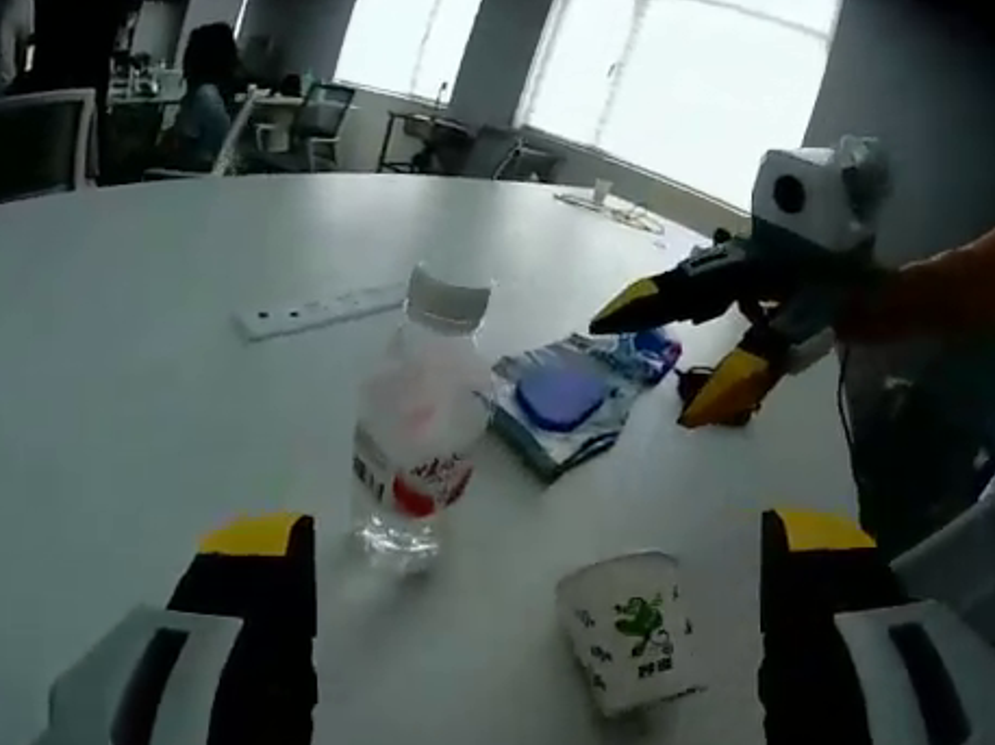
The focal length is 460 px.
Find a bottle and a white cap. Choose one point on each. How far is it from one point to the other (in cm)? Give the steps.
Bottle: pixel (426, 398), depth: about 17.9 cm
White cap: pixel (450, 309), depth: about 17.2 cm
Offset in the image plane: about 3.7 cm
Depth offset = 17.9 - 17.2 = 0.7 cm
Straight-line distance = sqrt(offset in the image plane^2 + depth offset^2) = sqrt(3.7^2 + 0.7^2) = 3.8 cm
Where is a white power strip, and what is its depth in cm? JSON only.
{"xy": [300, 316], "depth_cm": 42.5}
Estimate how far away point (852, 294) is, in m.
0.23
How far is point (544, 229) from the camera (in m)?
1.06
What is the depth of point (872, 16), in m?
1.57
